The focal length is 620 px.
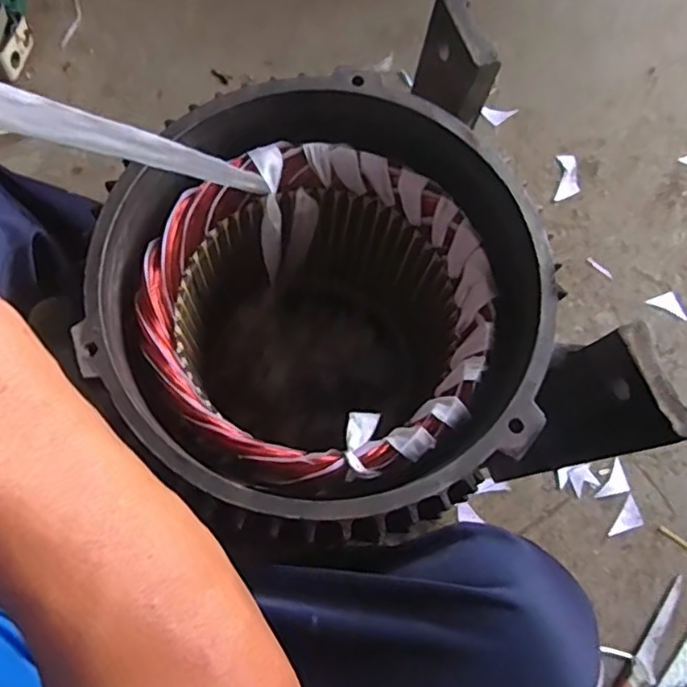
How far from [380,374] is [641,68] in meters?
0.71

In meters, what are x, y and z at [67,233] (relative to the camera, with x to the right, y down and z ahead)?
(-0.276, -0.109, 0.603)

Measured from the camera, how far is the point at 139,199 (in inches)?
19.41

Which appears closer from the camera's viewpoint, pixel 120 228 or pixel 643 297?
pixel 120 228

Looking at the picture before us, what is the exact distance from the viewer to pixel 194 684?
213mm

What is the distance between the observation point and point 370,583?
1.318 feet

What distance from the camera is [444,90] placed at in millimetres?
548

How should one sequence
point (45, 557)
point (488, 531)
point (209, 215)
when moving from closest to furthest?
point (45, 557) → point (488, 531) → point (209, 215)

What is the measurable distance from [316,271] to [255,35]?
1.752 feet

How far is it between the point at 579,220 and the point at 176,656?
3.067 ft

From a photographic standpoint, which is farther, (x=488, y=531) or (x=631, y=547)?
(x=631, y=547)

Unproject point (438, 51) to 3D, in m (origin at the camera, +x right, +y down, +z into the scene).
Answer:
(0.082, -0.256, 0.543)

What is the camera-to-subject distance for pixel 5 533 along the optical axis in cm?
18.6

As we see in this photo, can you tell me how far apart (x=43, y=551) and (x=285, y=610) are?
24.3cm

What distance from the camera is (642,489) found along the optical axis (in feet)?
2.88

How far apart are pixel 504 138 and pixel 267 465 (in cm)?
75.7

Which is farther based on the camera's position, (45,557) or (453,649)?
(453,649)

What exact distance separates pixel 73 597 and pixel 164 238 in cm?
37.0

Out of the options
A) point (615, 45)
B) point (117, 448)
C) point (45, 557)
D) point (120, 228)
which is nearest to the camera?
point (45, 557)

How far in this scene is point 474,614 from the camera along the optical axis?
1.215 ft

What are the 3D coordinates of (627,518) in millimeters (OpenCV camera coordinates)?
(378, 232, 867)

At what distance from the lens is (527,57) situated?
1.05 metres

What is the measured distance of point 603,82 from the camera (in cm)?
105.6
